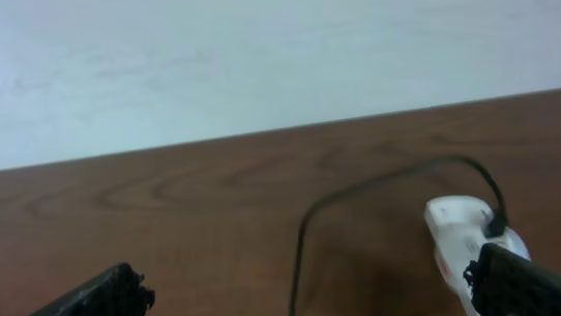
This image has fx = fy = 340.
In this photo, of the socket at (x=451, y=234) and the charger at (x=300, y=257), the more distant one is the charger.
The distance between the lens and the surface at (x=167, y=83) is 50.9 centimetres.
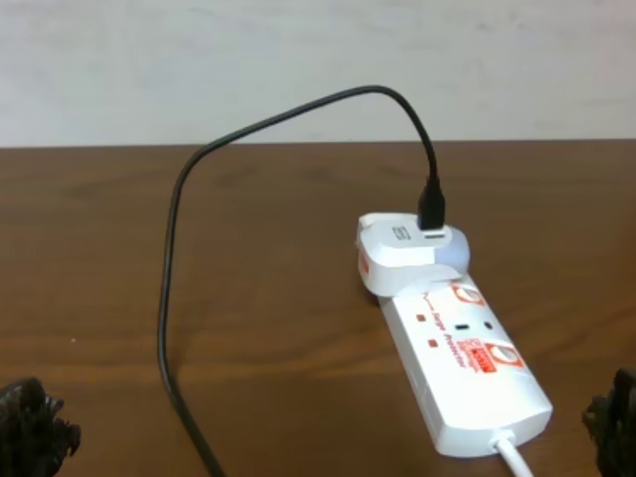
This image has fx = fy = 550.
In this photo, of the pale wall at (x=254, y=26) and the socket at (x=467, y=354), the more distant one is the pale wall.
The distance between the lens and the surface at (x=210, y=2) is 54.1 centimetres.
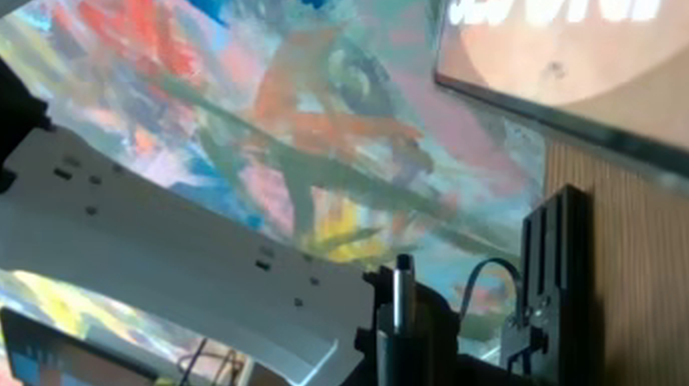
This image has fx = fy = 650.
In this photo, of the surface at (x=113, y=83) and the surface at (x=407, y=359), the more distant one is the surface at (x=113, y=83).
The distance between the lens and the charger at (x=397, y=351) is 8.4 centimetres.
